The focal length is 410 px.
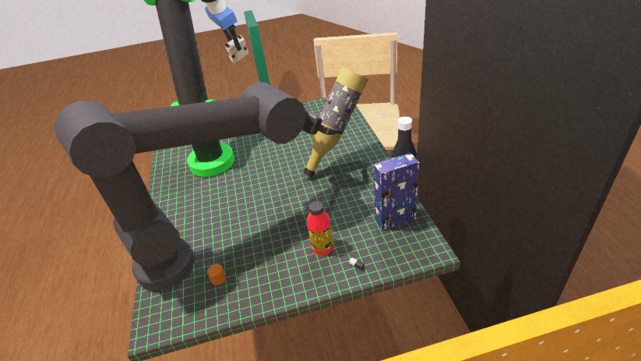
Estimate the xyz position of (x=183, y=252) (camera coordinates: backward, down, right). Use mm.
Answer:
(-937, 165, -315)

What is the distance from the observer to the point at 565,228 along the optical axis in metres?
0.962

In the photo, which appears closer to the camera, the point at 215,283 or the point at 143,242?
the point at 143,242

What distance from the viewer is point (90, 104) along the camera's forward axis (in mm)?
731

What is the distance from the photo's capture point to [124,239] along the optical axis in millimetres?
831

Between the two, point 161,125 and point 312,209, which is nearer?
point 161,125

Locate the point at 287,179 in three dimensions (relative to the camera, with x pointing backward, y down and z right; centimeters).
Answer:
(-115.5, -0.2, -9.3)

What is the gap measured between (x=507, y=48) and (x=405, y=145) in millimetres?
387

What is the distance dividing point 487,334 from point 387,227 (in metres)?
0.616

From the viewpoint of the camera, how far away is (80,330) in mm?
1890

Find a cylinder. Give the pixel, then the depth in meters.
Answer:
[216, 274], 0.880 meters

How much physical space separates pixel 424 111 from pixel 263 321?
1094mm

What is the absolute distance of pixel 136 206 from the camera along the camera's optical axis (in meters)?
0.792

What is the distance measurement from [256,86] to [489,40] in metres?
0.652

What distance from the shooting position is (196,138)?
2.557 feet

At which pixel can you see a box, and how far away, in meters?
(234, 51), 1.538 meters

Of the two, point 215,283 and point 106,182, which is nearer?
point 106,182

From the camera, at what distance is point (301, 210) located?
105.3 cm

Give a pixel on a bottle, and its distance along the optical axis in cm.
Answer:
(319, 229), 87.5 cm

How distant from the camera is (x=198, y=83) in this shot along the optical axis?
1.091 metres
